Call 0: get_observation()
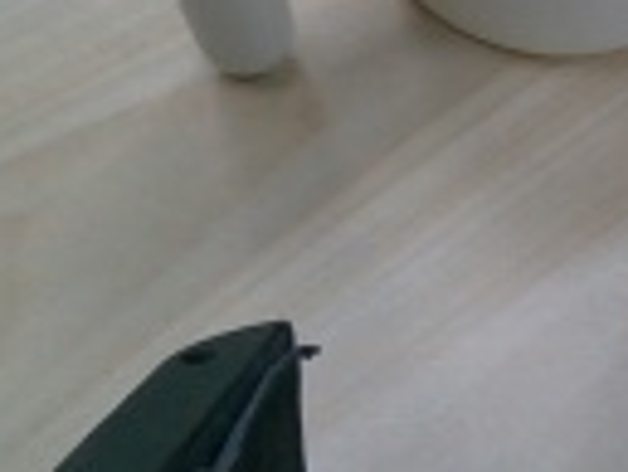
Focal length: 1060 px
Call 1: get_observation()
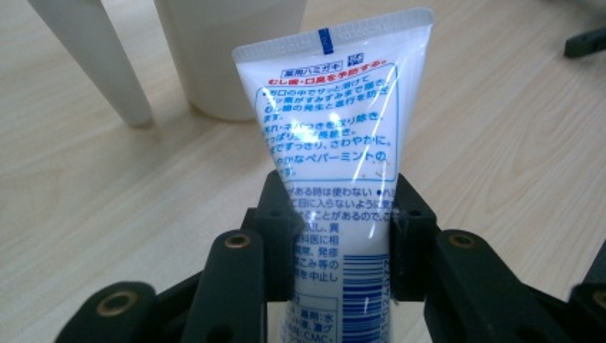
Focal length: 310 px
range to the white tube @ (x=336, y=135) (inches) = 3
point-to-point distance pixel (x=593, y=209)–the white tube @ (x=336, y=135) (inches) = 10
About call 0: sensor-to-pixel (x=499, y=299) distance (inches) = 7
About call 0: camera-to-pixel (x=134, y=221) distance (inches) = 8
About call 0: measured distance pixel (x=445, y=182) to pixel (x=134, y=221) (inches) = 2
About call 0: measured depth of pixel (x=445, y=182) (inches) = 8
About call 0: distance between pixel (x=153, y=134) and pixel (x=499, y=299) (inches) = 3
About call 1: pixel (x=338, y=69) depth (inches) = 3
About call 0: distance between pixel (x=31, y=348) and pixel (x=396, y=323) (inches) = 2
